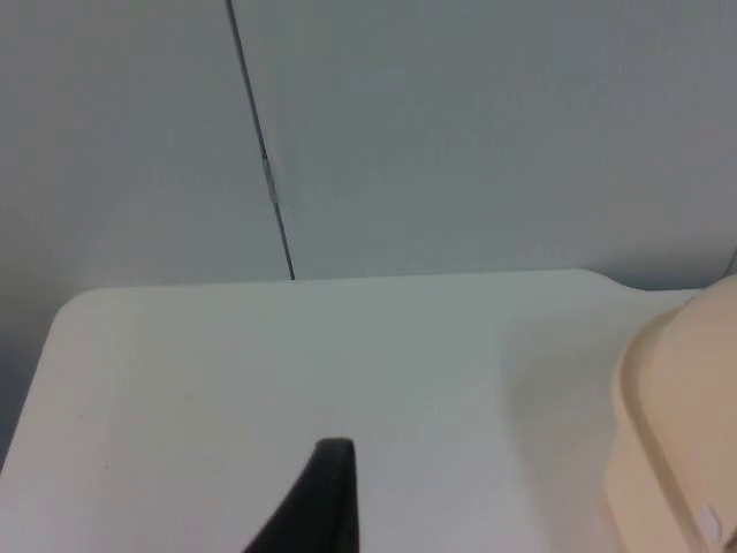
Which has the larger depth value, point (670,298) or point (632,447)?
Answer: Point (670,298).
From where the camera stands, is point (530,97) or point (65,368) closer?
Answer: Point (530,97).
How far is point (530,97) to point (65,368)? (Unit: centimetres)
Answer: Approximately 43.3 cm.
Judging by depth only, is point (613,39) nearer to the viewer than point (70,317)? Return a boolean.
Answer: True
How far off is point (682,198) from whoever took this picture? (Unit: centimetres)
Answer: Approximately 57.6 cm.
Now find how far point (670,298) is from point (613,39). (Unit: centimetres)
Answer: Approximately 25.2 cm.
